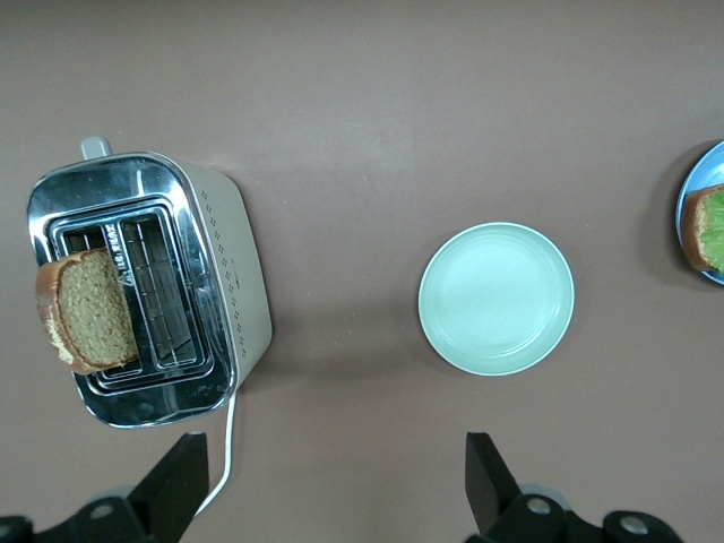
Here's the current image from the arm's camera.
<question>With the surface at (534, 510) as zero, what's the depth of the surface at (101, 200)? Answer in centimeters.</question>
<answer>27.5 centimetres</answer>
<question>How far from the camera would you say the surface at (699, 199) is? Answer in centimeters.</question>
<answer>53.1 centimetres</answer>
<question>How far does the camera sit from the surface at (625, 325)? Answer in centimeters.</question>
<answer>58.3 centimetres</answer>
